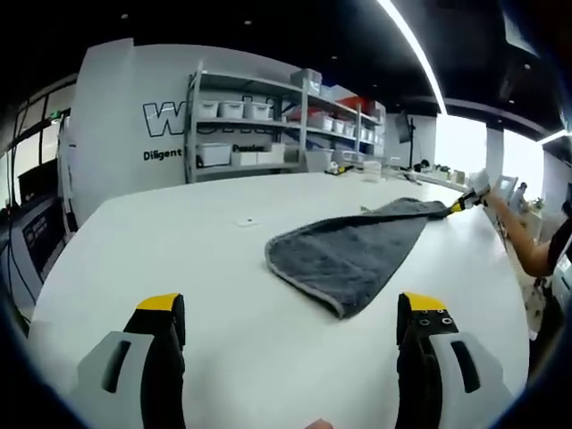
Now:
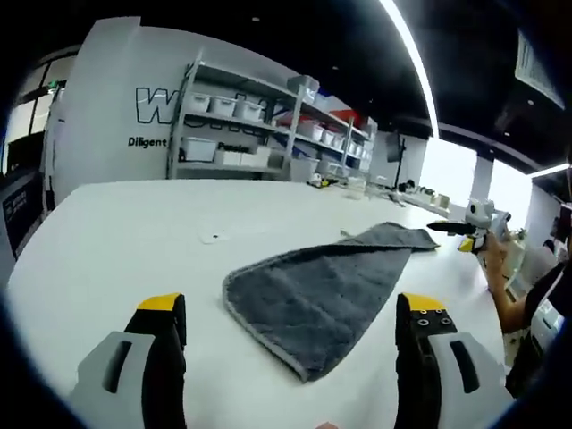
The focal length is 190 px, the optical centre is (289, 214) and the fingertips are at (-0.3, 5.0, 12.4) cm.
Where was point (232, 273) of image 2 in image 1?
[271, 240]
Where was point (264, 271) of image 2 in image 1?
[298, 238]
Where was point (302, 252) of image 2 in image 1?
[329, 222]
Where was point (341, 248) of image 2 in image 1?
[362, 218]
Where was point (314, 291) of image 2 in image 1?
[342, 250]
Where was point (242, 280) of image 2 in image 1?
[281, 245]
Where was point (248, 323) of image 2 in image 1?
[289, 276]
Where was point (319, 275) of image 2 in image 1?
[346, 239]
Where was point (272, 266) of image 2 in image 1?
[304, 234]
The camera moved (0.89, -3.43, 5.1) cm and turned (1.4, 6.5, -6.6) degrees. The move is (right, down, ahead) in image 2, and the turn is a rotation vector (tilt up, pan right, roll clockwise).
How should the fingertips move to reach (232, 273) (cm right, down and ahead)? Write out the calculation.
In image 1: (271, 240)
Lens distortion: too large to triangulate
Estimated depth ≈ 22.6 cm
Right of the camera ≈ -7.4 cm
Down from the camera ≈ 7.6 cm
Offset = (right, down, depth) − fingertips = (-7.4, 7.6, 22.6) − (-0.3, 5.0, 12.4) = (-7.1, 2.6, 10.2) cm
Between the fingers? no
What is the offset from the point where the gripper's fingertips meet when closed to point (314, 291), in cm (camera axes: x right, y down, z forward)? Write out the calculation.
In image 1: (342, 250)
Lens distortion: too large to triangulate
Estimated depth ≈ 24.7 cm
Right of the camera ≈ 3.4 cm
Down from the camera ≈ 10.8 cm
Offset = (right, down, depth) − fingertips = (3.4, 10.8, 24.7) − (-0.3, 5.0, 12.4) = (3.7, 5.8, 12.3) cm
Between the fingers? no
